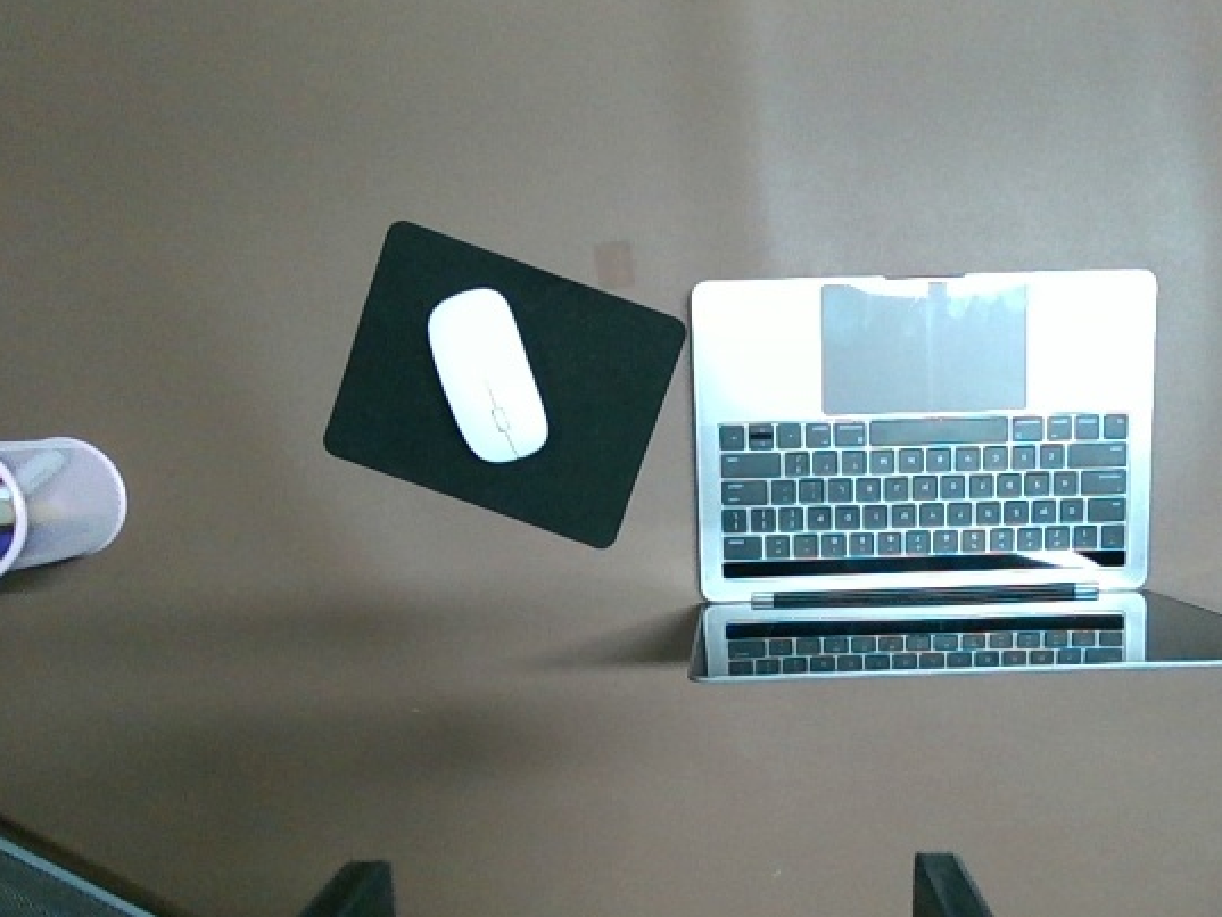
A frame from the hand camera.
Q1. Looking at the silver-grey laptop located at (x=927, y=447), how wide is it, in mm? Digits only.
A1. 302

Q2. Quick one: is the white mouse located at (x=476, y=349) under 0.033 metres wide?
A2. No

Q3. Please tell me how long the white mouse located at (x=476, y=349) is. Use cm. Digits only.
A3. 11.1

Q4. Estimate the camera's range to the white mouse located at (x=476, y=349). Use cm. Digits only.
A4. 56.2

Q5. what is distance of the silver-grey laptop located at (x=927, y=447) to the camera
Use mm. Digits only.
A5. 584

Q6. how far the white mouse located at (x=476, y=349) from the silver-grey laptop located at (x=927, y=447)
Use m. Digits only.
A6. 0.299

